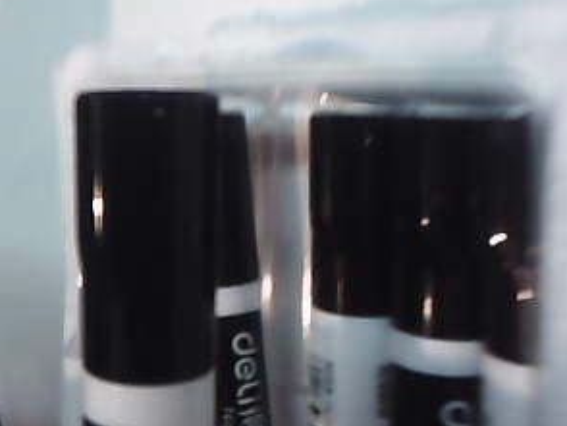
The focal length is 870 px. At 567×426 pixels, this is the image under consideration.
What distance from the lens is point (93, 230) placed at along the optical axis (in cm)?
8.8

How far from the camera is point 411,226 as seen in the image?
118mm

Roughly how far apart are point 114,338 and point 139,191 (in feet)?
0.048

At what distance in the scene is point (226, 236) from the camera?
143mm

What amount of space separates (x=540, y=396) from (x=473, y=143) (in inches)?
1.22

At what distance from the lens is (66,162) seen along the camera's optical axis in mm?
222

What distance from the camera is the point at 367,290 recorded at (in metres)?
0.125

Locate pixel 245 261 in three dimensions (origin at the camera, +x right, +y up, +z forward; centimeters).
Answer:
(-0.6, -0.8, 14.3)

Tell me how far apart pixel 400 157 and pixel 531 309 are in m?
0.026

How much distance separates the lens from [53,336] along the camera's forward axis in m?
0.231

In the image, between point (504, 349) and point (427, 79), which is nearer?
point (504, 349)

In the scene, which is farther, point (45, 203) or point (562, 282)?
point (45, 203)

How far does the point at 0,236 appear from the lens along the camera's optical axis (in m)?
0.253

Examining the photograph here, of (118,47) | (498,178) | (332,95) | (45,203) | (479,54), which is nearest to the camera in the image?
(498,178)

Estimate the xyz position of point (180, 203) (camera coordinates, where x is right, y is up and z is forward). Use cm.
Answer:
(-1.0, 0.1, 8.8)

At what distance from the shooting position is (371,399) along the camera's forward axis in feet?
0.415

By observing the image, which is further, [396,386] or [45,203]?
[45,203]

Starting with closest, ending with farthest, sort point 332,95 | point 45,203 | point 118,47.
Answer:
point 332,95 → point 118,47 → point 45,203

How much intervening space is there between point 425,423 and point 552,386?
0.018 metres

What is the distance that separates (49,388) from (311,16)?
0.134 meters

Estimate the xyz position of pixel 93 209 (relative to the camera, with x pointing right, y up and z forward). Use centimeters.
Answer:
(-1.9, 0.0, 8.8)

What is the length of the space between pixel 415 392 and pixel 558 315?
0.070 ft

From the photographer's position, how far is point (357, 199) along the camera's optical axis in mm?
124
